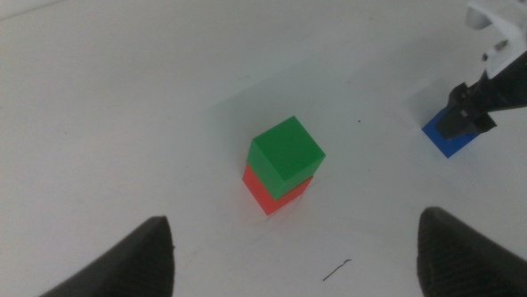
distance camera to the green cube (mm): 352
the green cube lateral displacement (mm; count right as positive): -2
